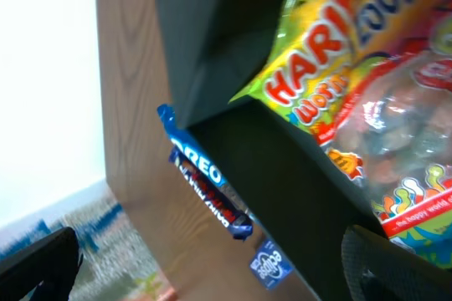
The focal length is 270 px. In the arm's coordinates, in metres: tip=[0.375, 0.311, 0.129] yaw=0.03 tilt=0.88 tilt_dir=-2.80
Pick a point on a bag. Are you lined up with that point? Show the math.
Bag: at (375, 109)
Spot straight below the gripper: (358, 129)
Error right in the image ≈ 0.003 m
Error up in the image ≈ 0.015 m
Image right, in the arm's axes = (cos(yaw), sin(yaw)) = (cos(0.03), sin(0.03)) = (1.000, 0.030)
Image up, in the arm's axes = (-sin(yaw), cos(yaw)) = (-0.030, 1.000)
Move = error right · image right + error up · image up = 0.003 · (1.000, 0.030) + 0.015 · (-0.030, 1.000) = (0.003, 0.015) m
Target = tip + move = (0.375, 0.311) + (0.003, 0.015) = (0.378, 0.326) m
Length of the move = √(0.003² + 0.015²) = 0.015 m
Lined up (within 0.02 m)? 0.015 < 0.02, so yes
